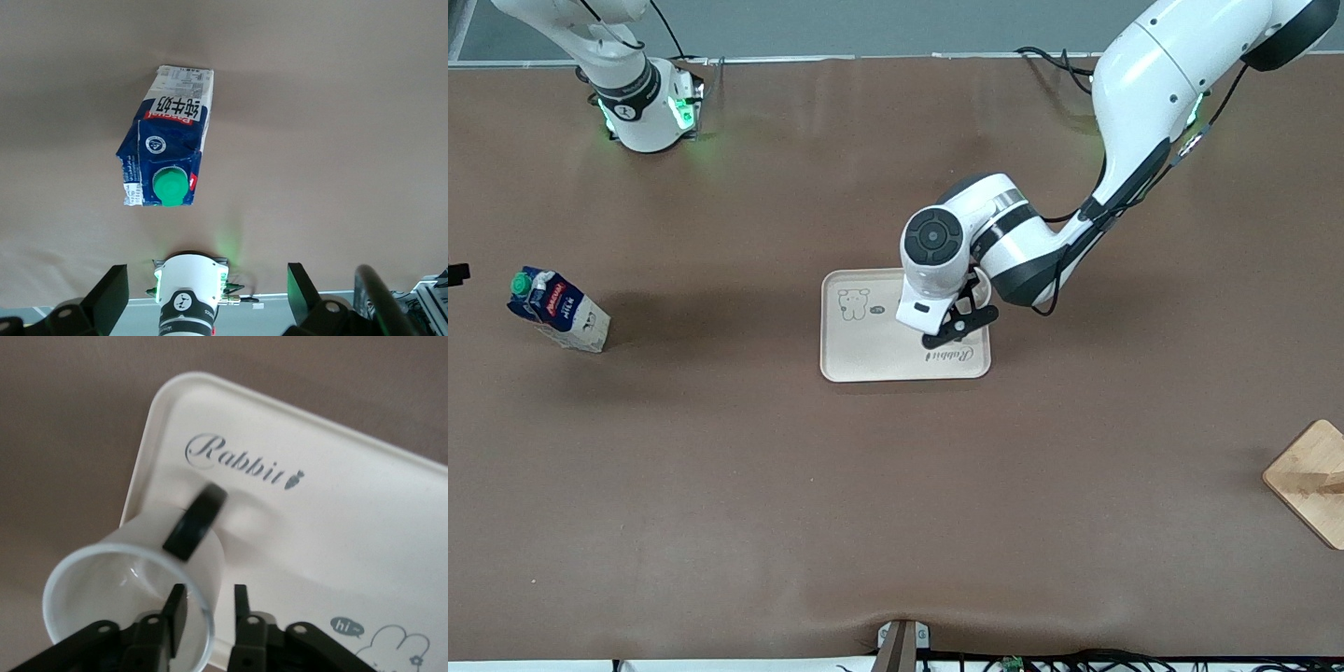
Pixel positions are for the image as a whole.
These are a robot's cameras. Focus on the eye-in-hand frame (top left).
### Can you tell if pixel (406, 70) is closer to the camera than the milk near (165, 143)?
no

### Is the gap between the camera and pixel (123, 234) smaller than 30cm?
no

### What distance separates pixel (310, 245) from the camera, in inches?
25.2in

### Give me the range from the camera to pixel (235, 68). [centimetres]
37.7cm

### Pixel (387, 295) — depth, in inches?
4.3in

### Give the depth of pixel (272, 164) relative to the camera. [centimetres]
48.3cm

